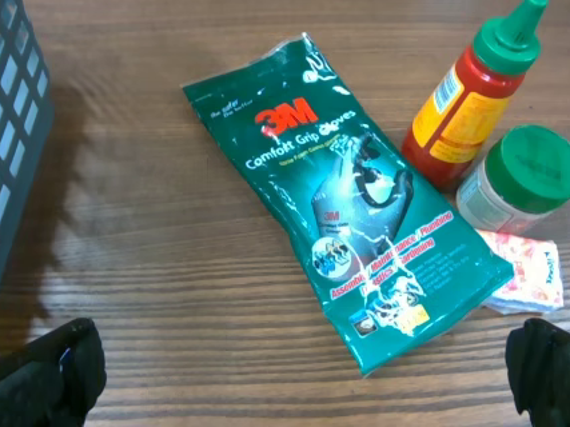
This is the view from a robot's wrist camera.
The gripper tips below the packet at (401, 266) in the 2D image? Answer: yes
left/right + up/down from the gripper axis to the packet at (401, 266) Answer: right 3 inches, then down 5 inches
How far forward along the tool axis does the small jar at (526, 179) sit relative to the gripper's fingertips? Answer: 8 inches
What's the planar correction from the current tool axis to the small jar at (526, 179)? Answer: right 6 inches, then down 2 inches
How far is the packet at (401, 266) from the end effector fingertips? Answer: 9 inches
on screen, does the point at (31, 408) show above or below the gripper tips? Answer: below
